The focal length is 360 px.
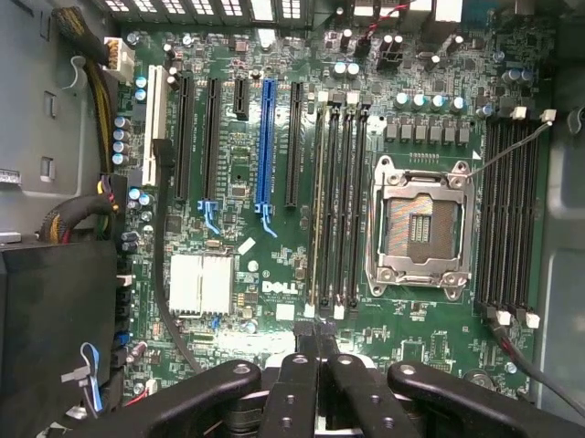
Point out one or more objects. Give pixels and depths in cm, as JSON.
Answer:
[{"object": "motherboard", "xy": [237, 164], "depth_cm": 26.9}, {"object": "CPU socket", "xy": [421, 224], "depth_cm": 26.5}]

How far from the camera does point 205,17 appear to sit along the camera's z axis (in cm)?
26.1

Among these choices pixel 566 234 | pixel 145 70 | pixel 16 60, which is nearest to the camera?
pixel 16 60

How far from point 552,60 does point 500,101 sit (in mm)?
50

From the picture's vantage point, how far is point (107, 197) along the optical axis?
219mm

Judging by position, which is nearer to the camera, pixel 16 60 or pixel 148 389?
pixel 16 60

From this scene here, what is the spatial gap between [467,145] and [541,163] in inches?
2.23

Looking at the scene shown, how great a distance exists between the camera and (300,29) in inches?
10.52

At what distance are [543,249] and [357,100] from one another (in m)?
0.17

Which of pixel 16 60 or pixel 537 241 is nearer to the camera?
pixel 16 60

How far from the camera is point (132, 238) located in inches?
10.53

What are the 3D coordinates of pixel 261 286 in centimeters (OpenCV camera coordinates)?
(-2.2, 4.8, 27.0)

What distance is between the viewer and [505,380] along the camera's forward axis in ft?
0.88

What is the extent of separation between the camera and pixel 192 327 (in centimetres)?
27.1

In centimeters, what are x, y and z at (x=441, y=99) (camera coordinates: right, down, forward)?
(10.8, -8.9, 25.6)

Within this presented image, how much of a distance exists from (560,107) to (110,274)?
1.110ft

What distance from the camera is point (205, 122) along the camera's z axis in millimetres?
265

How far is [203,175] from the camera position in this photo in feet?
0.89
